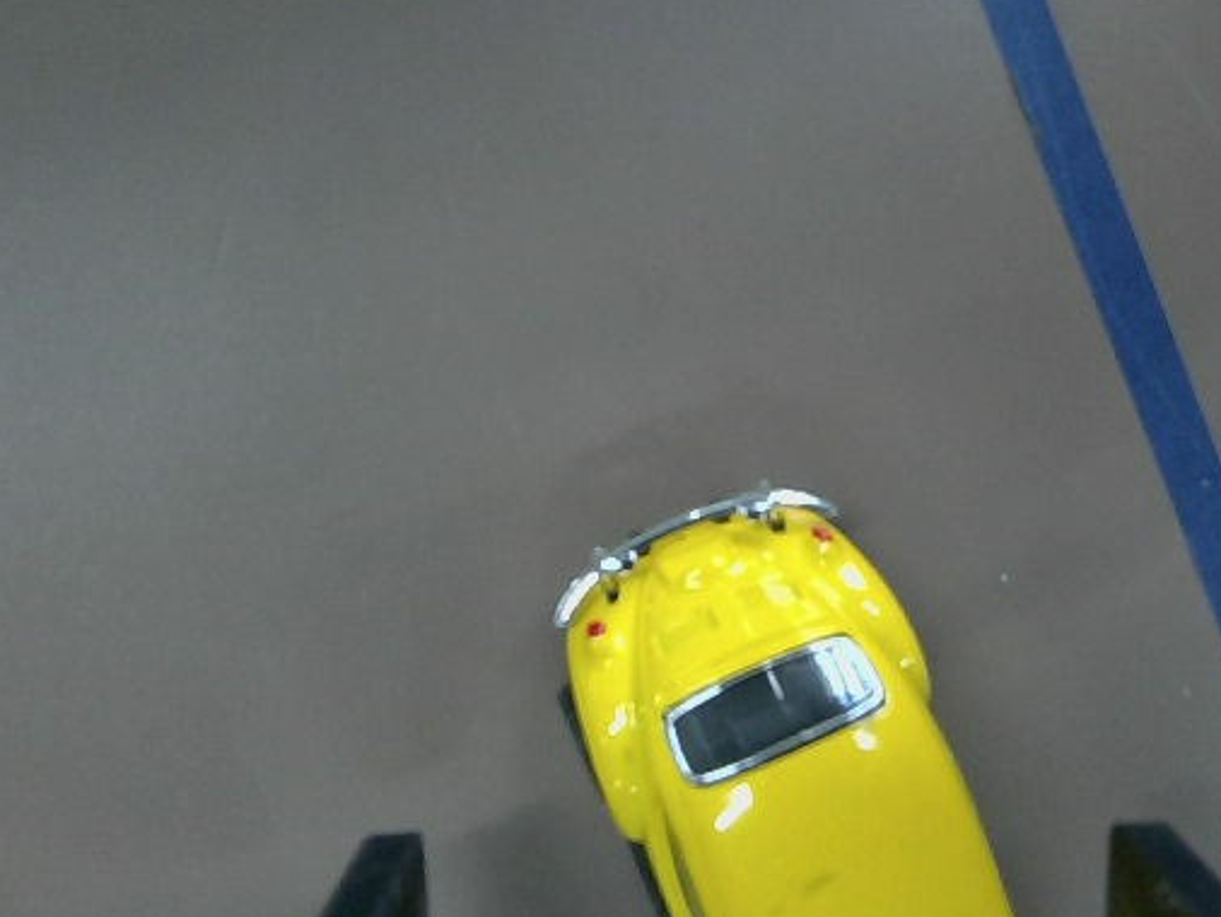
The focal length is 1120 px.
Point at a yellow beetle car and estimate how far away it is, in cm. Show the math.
Pixel: (749, 713)
Endpoints: (640, 858), (944, 742)
Span in pixels = sqrt((944 - 640)**2 + (858 - 742)**2) = 325 px
True span ~ 4.2 cm
Depth = focal length * true span / span in pixels = 1120 * 4.2 / 325 = 14.5 cm
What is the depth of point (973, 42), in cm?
17.3
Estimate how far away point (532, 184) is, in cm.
16.4
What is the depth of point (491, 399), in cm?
16.4
